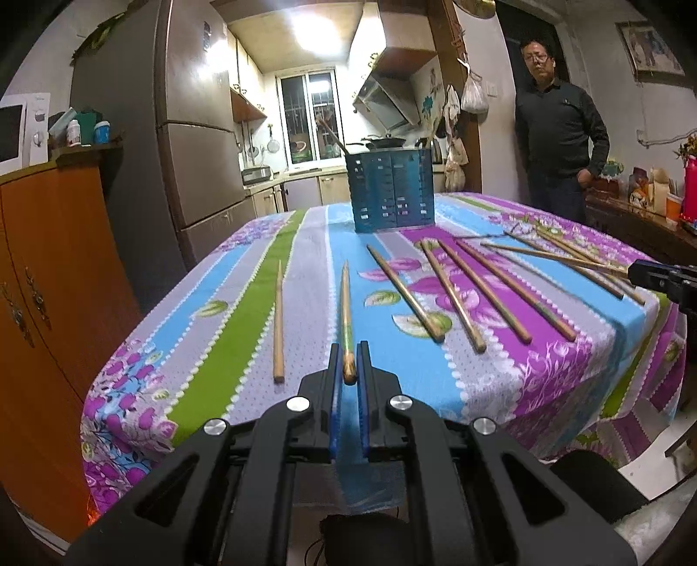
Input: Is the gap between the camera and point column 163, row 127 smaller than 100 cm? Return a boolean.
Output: True
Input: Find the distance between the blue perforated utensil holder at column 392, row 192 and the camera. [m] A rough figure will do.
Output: Approximately 0.42 m.
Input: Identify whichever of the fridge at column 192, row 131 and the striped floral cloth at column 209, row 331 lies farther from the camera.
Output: The fridge.
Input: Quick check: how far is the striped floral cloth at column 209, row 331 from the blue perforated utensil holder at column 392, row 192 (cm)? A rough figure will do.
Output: Approximately 35 cm.
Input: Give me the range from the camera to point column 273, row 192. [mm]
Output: Approximately 2194 mm.
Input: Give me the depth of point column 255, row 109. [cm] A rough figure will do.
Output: Approximately 231 cm.
